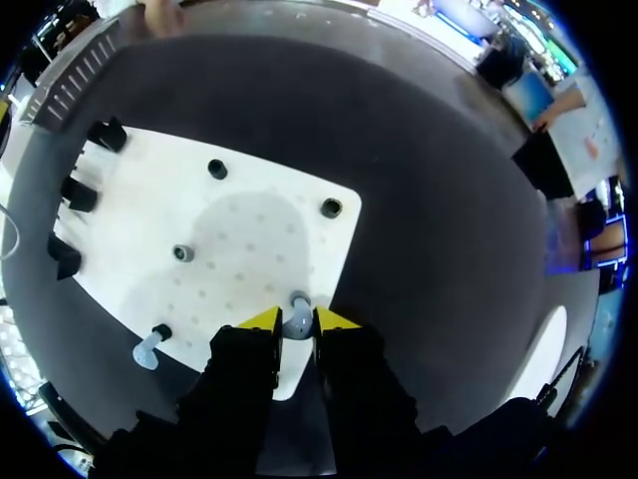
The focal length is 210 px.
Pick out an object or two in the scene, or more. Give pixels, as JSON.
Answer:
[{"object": "pale earbud", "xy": [297, 312]}]

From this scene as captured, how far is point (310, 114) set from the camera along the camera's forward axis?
154 mm

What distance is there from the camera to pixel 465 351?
5.47 inches

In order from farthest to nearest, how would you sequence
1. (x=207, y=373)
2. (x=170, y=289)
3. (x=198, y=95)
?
(x=198, y=95) > (x=170, y=289) > (x=207, y=373)

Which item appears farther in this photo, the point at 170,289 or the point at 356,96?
the point at 356,96

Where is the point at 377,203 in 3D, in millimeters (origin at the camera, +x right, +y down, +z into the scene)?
(52, -22, 148)

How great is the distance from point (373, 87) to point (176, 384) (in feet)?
1.056

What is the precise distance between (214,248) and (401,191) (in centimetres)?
14.2

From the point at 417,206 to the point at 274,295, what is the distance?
0.416ft

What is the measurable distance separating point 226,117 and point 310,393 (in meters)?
0.226

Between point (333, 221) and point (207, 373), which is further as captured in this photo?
point (333, 221)

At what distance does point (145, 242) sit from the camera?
0.121 meters

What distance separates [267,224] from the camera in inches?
5.18

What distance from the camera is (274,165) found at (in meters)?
0.137

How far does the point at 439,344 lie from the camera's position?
0.453 ft

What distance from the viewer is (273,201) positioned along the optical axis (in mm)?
134

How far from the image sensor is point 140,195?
125 mm

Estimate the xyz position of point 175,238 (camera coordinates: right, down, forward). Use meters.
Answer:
(-0.089, 0.003, 0.124)
